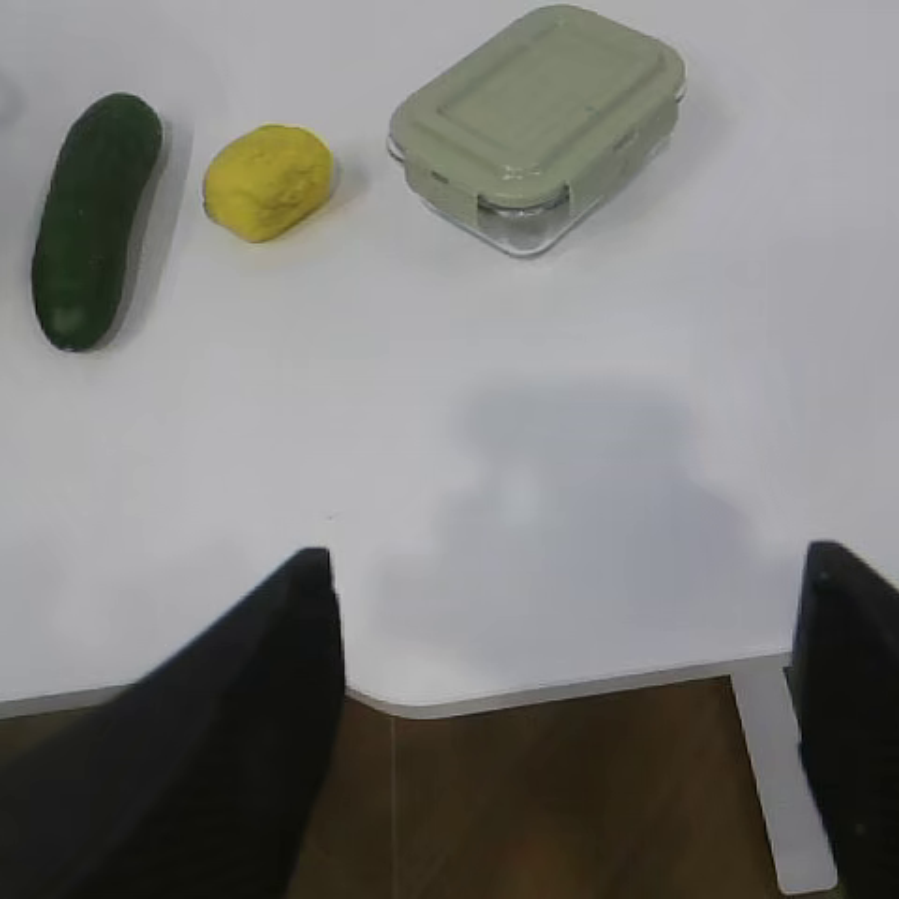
### Which horizontal direction in the camera image points from the bumpy yellow lemon toward the cucumber: right or left?
left

### If the robot clears objects from right to left in the image, which does it pick first, the cucumber or the bumpy yellow lemon?
the bumpy yellow lemon

